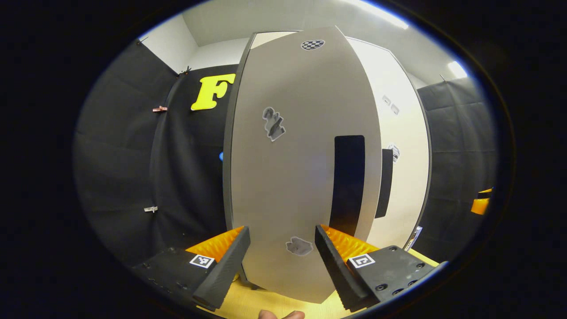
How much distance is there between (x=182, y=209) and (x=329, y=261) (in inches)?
36.28

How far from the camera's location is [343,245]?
91mm

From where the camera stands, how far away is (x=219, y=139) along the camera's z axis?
725 mm

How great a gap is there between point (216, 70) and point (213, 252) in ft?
3.692

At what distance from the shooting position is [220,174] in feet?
2.363

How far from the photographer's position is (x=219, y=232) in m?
0.706

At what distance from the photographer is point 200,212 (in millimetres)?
695

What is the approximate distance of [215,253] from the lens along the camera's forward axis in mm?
79

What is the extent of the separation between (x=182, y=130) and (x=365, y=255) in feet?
3.143

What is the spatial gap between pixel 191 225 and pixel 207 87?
3.350 ft

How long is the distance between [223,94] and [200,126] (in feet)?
0.881

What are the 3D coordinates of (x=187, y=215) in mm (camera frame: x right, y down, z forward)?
(-597, 384, 676)

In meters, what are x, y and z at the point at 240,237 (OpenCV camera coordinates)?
(-0.042, 0.083, 0.115)

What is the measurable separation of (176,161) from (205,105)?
0.426 m

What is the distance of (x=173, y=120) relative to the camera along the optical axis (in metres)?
0.664

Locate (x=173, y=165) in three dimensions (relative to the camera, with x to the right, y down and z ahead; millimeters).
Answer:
(-662, 28, 667)

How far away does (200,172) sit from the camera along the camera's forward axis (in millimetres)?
705

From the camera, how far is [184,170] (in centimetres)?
68.6
